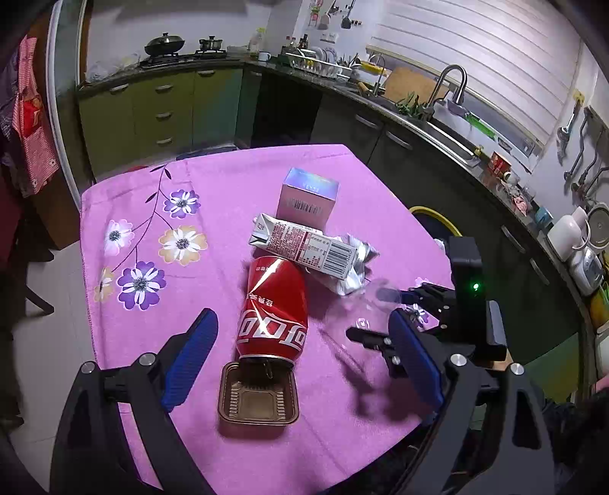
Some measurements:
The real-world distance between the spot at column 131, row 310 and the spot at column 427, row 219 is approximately 734 millimetres.
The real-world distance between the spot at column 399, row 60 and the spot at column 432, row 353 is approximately 1791 millimetres.
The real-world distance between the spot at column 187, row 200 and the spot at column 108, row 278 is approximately 184 millimetres.
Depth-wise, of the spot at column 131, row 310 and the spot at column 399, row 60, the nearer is the spot at column 131, row 310.
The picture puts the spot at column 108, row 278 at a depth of 235 millimetres.
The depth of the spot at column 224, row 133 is 1741 millimetres.
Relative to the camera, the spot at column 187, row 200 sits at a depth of 355 millimetres.
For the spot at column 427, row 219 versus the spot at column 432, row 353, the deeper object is the spot at column 427, row 219.
